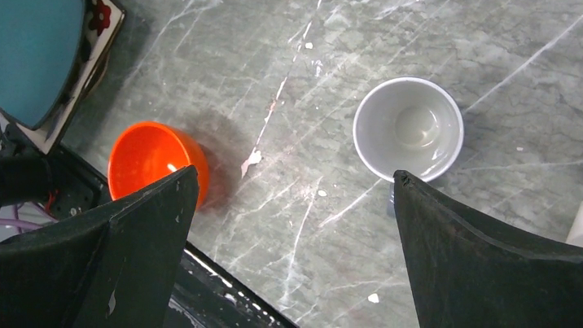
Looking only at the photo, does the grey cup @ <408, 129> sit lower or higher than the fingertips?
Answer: The grey cup @ <408, 129> is higher in the photo.
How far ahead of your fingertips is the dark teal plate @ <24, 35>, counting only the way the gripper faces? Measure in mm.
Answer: 275 millimeters from the fingertips.
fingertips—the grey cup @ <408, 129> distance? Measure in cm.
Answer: Distance is 17.9 centimeters.
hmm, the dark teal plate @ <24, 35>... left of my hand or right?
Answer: That's left.
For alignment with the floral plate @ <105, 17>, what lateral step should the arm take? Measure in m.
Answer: Best guess: 0.223 meters left.
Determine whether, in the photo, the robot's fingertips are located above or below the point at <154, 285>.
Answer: The robot's fingertips appear above the point at <154, 285> in the photo.
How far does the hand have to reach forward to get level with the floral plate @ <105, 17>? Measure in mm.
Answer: Approximately 270 millimeters.
